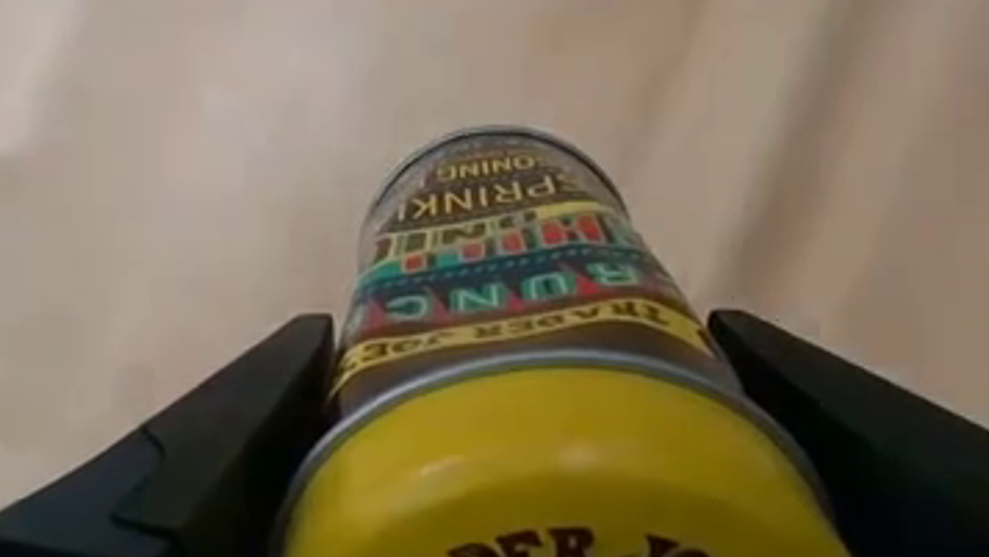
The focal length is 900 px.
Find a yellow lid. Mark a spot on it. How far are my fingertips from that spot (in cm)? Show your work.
Where the fingertips would meet: at (511, 365), depth: about 11.0 cm
Yellow lid: at (560, 533), depth: about 6.2 cm
Forward = object depth - fingertip depth = 6.2 - 11.0 = -4.8 cm
Right of the fingertips: about -0.1 cm
Down from the fingertips: about 0.3 cm
Total distance = sqrt(forward^2 + right^2 + down^2) = sqrt((-4.8)^2 + (-0.1)^2 + 0.3^2) = 4.8 cm
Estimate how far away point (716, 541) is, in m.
0.06
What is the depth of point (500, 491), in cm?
6.2
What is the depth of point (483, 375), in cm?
7.2
